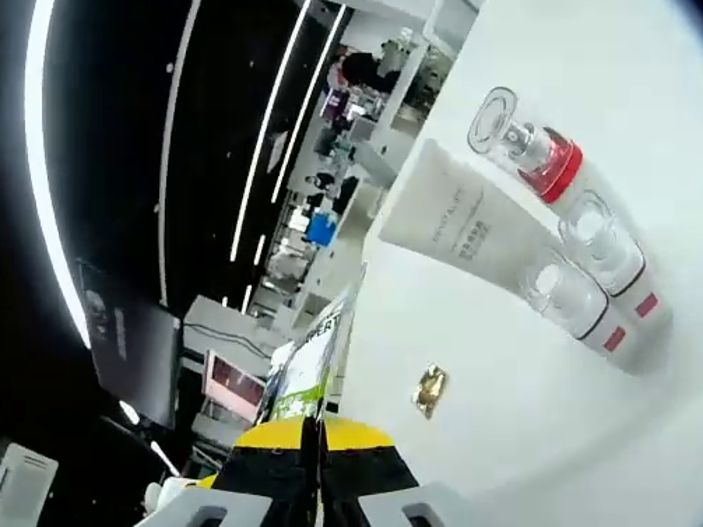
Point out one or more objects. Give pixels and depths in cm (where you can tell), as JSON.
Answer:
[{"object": "white table", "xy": [596, 456]}, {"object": "red collar", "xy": [556, 172]}, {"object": "white tube", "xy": [445, 218], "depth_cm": 15.1}, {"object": "small gold square", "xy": [429, 389], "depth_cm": 37.1}]

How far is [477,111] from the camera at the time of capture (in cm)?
55.6

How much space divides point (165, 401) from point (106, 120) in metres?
2.277

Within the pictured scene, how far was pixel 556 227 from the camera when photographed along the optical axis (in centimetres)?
25.5

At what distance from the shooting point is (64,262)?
133.9 centimetres

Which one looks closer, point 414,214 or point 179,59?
point 414,214

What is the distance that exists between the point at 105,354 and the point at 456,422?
98.5cm

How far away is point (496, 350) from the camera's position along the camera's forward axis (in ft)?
0.926

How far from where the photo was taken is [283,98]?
4.694m

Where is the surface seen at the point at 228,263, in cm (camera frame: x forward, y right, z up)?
(517.4, -227.3, 2.4)

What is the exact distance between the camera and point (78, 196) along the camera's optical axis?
160.8 cm

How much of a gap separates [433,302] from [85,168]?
2.632 metres

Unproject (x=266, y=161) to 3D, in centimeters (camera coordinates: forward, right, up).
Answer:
(534.3, -159.5, 200.9)

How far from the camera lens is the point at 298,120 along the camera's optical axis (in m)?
5.145

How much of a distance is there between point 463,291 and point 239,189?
5.151m

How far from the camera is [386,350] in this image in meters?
0.582

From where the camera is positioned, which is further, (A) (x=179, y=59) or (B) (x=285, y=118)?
(B) (x=285, y=118)
